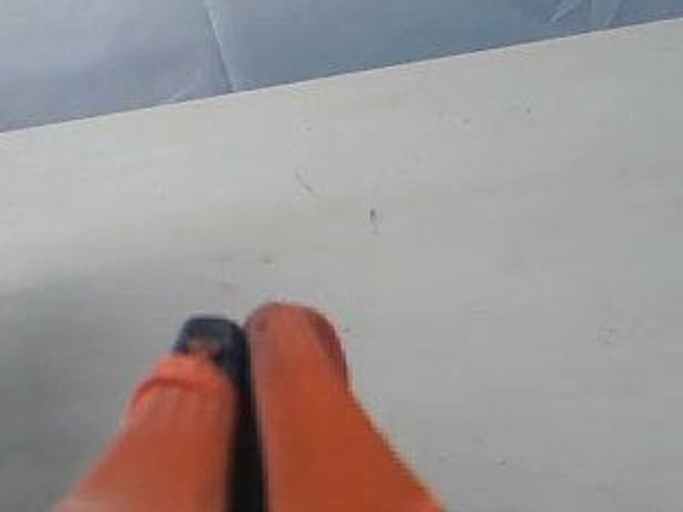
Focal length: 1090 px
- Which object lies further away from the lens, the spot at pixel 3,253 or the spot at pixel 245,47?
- The spot at pixel 245,47
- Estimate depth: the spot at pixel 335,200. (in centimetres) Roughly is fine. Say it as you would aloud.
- Fifty-six centimetres
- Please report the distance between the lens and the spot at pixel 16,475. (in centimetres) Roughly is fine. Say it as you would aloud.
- Forty-five centimetres
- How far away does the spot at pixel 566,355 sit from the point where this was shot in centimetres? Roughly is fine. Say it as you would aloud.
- Forty-three centimetres
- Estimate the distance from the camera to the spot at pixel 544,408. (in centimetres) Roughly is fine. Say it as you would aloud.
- Forty-one centimetres
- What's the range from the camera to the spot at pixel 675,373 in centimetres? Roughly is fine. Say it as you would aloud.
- Forty-one centimetres
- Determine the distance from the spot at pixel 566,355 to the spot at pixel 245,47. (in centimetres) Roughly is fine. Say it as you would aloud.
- Forty-one centimetres
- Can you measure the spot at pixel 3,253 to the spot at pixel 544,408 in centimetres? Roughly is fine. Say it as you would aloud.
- Thirty-two centimetres
